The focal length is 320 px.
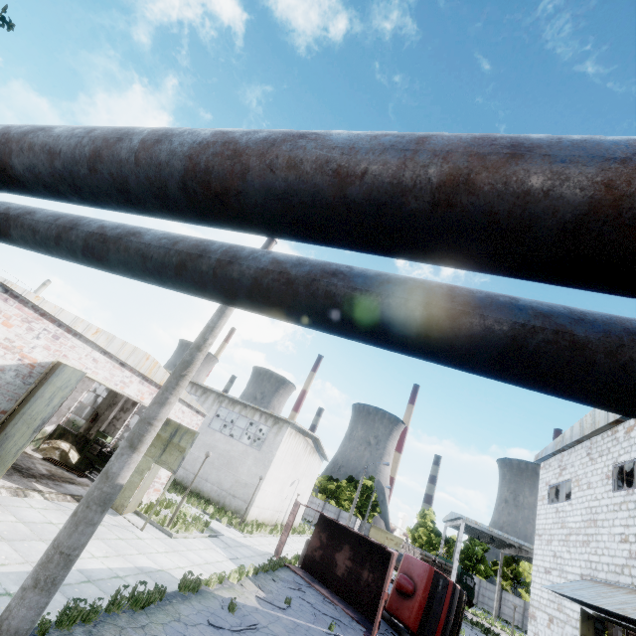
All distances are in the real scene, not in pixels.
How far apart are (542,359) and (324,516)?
21.3 metres

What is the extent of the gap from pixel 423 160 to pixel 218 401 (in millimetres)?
30904

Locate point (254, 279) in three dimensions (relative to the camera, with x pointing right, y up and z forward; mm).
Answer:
(-515, 312, 2594)

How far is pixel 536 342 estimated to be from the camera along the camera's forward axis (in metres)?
1.86

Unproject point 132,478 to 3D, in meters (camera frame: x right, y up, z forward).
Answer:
(-7.76, -6.72, 13.31)

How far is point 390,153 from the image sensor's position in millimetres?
1361

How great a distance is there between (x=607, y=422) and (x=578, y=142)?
17.3 meters

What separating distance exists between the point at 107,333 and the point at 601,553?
66.2 ft

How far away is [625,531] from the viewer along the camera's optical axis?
11.1m

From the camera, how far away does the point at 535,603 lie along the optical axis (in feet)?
52.6

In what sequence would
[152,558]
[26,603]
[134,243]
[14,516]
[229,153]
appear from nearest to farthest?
[229,153] → [134,243] → [26,603] → [14,516] → [152,558]

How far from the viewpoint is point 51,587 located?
4699 millimetres

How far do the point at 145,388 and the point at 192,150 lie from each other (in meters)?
14.5

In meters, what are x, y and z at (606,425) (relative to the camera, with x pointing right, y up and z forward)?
(12.23, -4.57, 13.47)

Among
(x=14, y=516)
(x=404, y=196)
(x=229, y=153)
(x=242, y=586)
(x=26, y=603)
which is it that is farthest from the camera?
(x=242, y=586)

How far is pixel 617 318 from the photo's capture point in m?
1.85

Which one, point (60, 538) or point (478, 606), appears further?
point (478, 606)

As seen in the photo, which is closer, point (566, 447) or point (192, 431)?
point (192, 431)

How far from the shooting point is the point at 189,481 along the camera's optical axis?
2592 cm

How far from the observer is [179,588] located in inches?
358

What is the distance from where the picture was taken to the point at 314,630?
1108cm

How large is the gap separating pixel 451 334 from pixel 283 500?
33.2 meters

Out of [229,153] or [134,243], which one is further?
[134,243]
